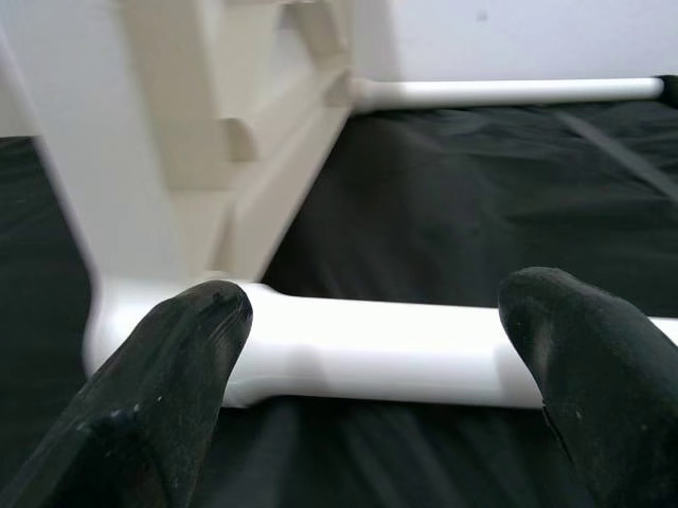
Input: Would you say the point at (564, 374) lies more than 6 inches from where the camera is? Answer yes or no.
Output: no
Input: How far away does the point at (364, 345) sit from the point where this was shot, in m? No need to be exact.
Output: 0.15 metres
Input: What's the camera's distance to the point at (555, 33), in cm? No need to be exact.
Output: 48 centimetres
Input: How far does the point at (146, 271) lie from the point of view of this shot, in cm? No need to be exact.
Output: 14 centimetres
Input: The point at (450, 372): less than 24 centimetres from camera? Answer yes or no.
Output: yes
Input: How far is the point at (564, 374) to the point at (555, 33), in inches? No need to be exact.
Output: 21 inches
